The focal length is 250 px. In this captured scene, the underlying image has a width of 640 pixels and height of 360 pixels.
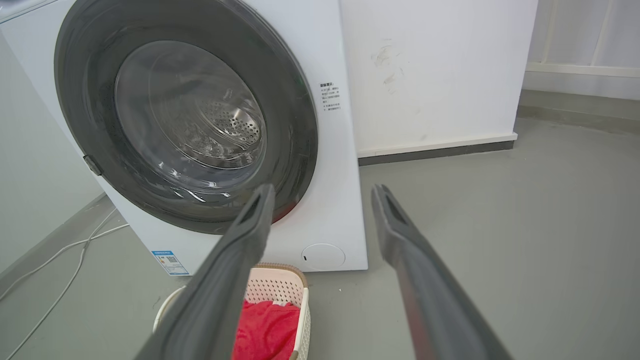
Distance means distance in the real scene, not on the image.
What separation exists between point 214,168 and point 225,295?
1.836 feet

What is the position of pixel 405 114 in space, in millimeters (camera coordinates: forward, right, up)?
(1021, 365, 265)

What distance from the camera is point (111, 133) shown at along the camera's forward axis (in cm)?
48.8

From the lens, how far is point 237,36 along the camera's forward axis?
0.346 metres

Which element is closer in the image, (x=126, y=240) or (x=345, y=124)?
(x=345, y=124)

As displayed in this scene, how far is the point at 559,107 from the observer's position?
1212 mm

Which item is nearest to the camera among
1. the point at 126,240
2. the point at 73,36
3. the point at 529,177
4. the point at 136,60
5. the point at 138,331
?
the point at 73,36

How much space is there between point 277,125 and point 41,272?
1267 millimetres

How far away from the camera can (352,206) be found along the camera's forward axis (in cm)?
54.6

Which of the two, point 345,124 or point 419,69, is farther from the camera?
point 419,69

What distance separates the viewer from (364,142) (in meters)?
1.103

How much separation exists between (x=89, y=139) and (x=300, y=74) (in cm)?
45.0

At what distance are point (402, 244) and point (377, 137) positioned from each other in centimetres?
105.0

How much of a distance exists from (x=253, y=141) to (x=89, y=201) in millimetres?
1266

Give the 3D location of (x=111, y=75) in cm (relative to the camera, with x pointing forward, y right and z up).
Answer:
(43.1, -36.8, 18.6)

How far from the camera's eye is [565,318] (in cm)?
50.1

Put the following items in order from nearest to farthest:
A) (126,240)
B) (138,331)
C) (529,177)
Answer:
(138,331)
(529,177)
(126,240)

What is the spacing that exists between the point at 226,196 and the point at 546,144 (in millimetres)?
1299

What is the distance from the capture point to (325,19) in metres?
0.356

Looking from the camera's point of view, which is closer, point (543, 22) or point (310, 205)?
point (310, 205)

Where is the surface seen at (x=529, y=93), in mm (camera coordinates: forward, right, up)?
(1361, 1213, 485)

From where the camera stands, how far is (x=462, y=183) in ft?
3.056

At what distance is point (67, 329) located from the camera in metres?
0.705
